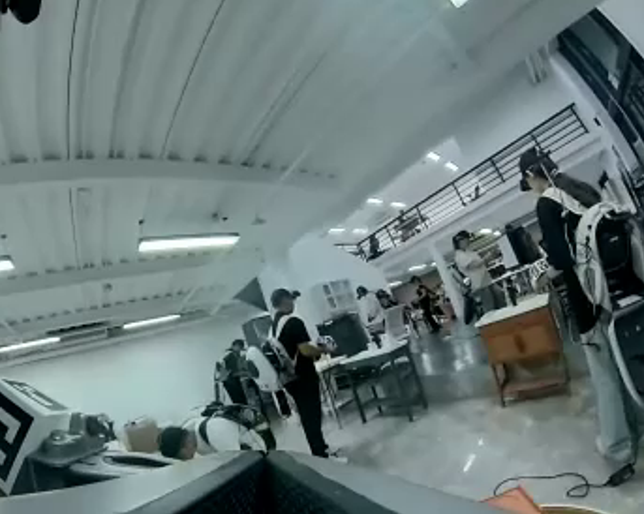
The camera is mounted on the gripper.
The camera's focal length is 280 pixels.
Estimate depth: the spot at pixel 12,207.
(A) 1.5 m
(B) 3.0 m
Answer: (A)
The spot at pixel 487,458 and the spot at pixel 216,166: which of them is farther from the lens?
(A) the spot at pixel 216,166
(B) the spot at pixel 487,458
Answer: (A)
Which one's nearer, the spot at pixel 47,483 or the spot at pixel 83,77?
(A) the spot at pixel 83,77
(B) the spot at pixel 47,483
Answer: (B)
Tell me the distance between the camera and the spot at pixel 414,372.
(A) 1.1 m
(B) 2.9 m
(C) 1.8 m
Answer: (B)
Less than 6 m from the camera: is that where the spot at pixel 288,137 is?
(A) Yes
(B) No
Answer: (A)
